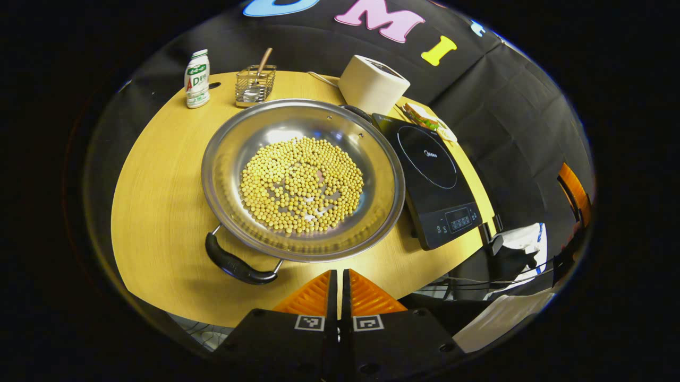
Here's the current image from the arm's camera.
quick check: point column 374, row 149 or point column 229, row 171 closer to cam?
=> Point column 229, row 171, I think.
what depth is point column 268, row 166 at
A rough figure will do.
=> Close to 0.24 m.
Distance of point column 384, row 92 from the lens? A rough figure will do.
=> About 0.35 m from the camera.
does point column 248, row 215 sit closer to the lens than point column 423, row 161 does
=> yep
What's the depth to point column 287, row 97? A rough figure will do.
=> About 0.37 m.
Determine the distance from point column 423, row 161 to point column 248, row 215. A rough figure will do.
=> ~0.34 m
